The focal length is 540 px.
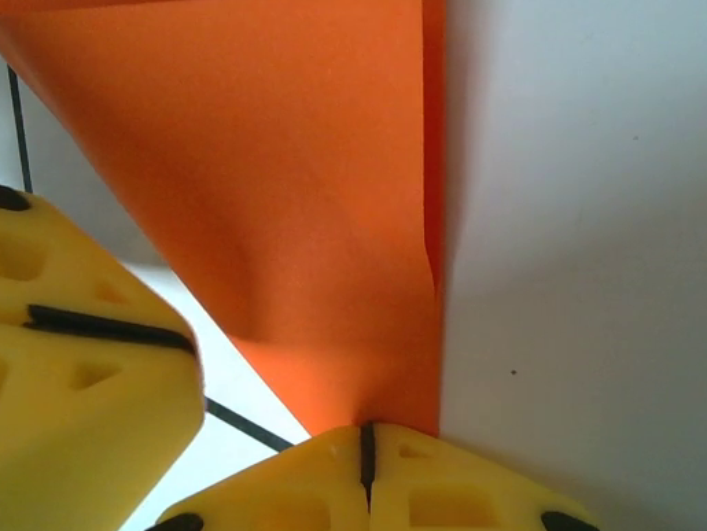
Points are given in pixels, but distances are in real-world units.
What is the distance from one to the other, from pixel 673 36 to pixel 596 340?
0.117 ft

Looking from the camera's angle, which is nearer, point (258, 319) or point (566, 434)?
point (566, 434)

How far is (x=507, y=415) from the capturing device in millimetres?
78

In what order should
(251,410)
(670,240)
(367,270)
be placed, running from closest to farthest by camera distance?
(670,240) < (367,270) < (251,410)

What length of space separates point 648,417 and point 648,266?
1.9 cm

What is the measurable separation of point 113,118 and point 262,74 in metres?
0.033

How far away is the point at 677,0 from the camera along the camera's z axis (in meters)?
0.054

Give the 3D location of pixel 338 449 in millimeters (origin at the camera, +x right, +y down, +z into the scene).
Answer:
(-2, 27, 81)

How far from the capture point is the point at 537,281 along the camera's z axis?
0.230 ft

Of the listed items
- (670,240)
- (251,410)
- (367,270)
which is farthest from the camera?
(251,410)

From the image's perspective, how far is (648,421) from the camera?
0.220ft

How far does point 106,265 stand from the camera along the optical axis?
8.3 cm

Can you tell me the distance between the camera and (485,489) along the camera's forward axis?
69mm

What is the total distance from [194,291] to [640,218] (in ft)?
0.242

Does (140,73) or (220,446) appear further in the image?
(220,446)

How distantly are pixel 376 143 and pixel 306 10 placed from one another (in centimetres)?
2.0

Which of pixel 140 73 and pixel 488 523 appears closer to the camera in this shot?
pixel 488 523

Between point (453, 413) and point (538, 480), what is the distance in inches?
0.59

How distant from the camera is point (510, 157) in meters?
0.068

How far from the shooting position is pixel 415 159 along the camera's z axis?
0.071m

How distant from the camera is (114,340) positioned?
73 mm

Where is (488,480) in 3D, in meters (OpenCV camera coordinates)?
(0.018, 0.028, 0.071)

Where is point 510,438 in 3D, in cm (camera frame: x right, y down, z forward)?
(2.3, 2.5, 7.9)
